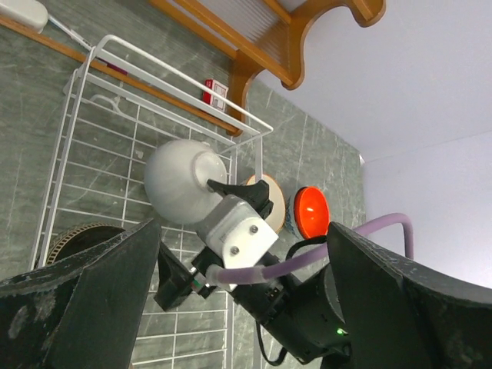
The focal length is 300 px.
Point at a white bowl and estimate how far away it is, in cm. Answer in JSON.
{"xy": [180, 168], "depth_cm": 36.4}
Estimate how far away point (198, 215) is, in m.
0.384
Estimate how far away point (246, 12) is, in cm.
50.5
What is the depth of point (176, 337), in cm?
42.3
